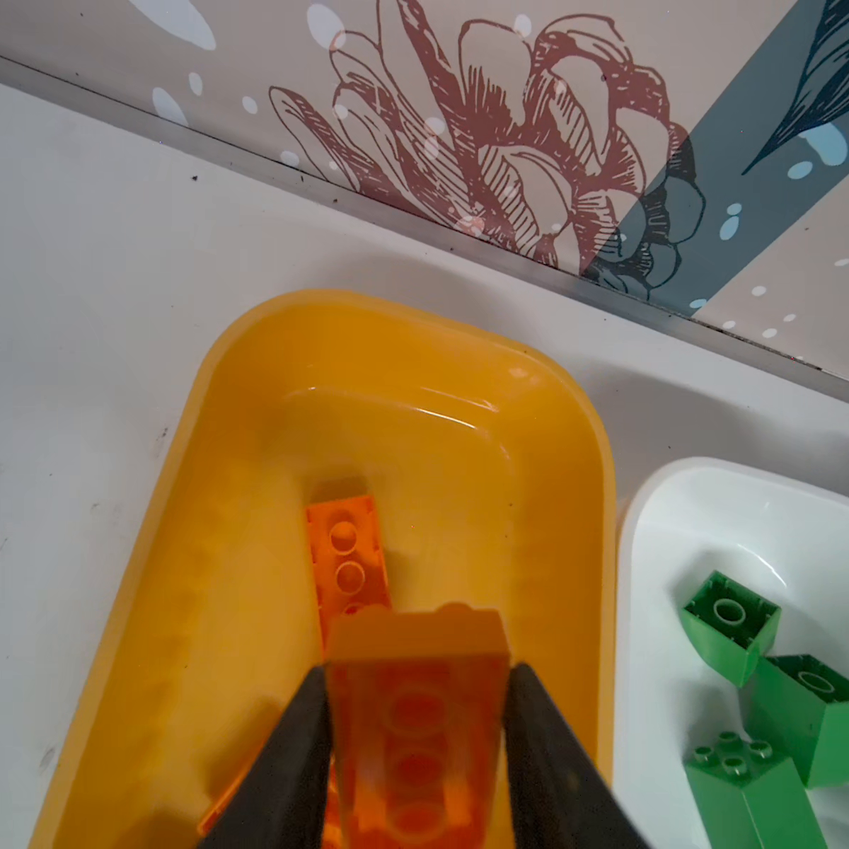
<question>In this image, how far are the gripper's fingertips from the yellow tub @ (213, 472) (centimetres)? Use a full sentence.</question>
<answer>The yellow tub @ (213, 472) lies roughly 12 centimeters from the fingertips.</answer>
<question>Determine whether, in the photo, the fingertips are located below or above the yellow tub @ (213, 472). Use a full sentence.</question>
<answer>The fingertips appear below the yellow tub @ (213, 472) in the photo.</answer>
